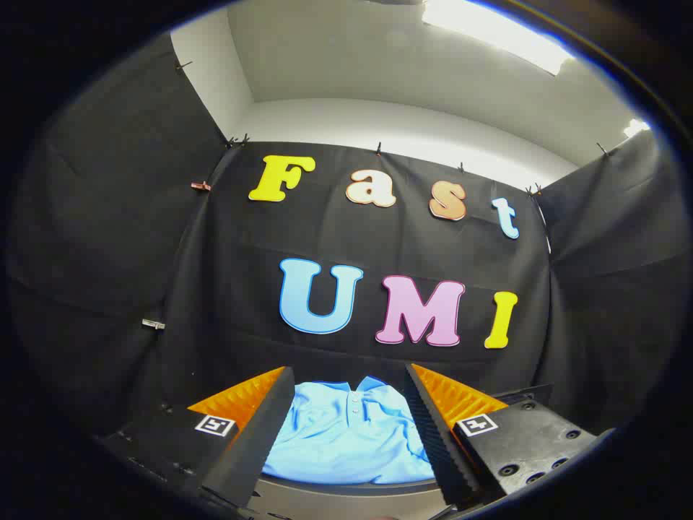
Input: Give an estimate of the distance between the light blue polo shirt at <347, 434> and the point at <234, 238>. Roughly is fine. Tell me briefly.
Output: Approximately 963 mm.
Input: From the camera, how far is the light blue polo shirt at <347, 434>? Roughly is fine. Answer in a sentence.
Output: That's 229 mm.
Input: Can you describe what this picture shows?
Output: A fisheye view shows a gripper with two black and orange jaws in front of a light blue collared shirt, with colourful letters on a black curtain behind it.
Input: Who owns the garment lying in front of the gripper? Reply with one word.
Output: Unknown
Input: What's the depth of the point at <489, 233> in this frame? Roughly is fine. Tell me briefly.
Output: Depth: 1054 mm.
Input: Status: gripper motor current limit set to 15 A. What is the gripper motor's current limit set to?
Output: The gripper motor's current limit is set to 15 A.
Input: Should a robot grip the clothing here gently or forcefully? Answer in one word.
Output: Gently
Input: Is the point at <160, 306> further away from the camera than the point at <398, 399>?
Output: Yep
